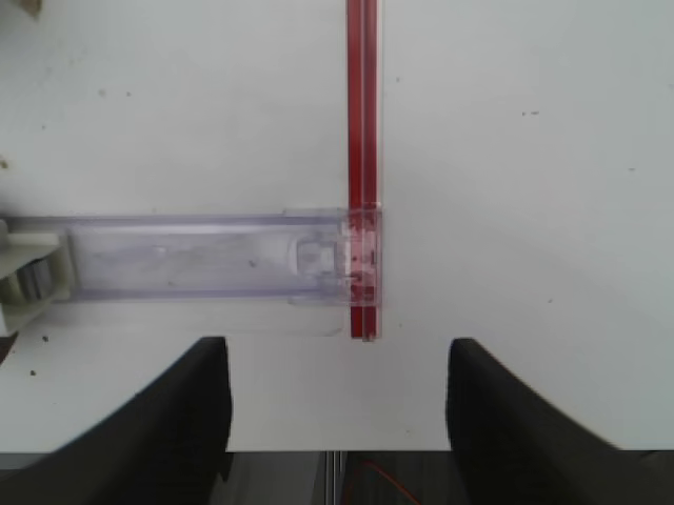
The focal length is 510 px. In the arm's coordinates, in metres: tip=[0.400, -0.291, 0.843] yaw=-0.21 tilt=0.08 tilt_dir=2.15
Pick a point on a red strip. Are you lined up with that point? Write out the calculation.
Red strip: at (361, 200)
Going straight down, the gripper lands at: (349, 256)
Error right in the image: about 0.005 m
Error up in the image: about 0.021 m
Image right, in the arm's axes = (cos(yaw), sin(yaw)) = (cos(-0.21), sin(-0.21)) = (0.978, -0.208)
Image up, in the arm's axes = (-sin(yaw), cos(yaw)) = (0.208, 0.978)
Move = error right * image right + error up * image up = 0.005 * (0.978, -0.208) + 0.021 * (0.208, 0.978) = (0.009, 0.019) m
New position = tip + move = (0.400, -0.291) + (0.009, 0.019) = (0.409, -0.272) m
Distance to move = sqrt(0.009^2 + 0.019^2) = 0.021 m
Lined up (within 0.02 m)? 0.021 >= 0.02, so no
